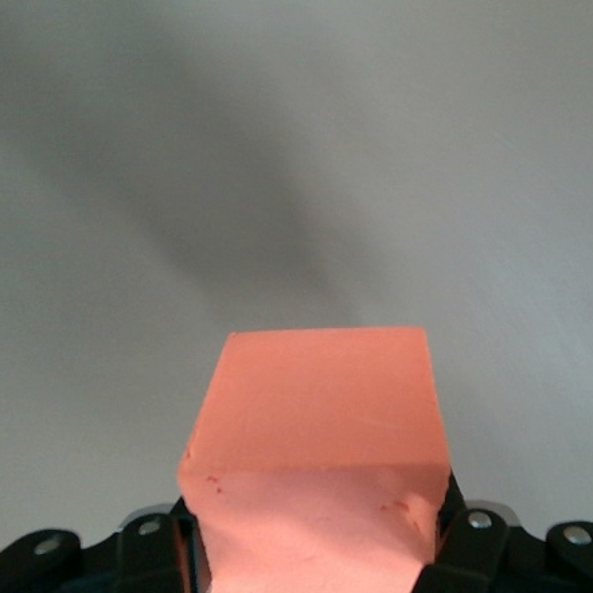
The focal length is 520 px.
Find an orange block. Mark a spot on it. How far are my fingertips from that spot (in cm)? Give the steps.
Where the fingertips would meet: at (328, 471), depth ≈ 16.4 cm
Orange block: at (312, 475), depth ≈ 11.9 cm
Ahead = object depth - fingertip depth = 11.9 - 16.4 = -4.5 cm
Right of the fingertips ≈ -0.1 cm
Down from the fingertips ≈ -1.5 cm
Straight-line distance = √(ahead² + right² + down²) = √((-4.5)² + (-0.1)² + (-1.5)²) = 4.7 cm
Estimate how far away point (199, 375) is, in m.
0.31
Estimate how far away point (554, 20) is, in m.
0.26
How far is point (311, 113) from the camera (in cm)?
27.4
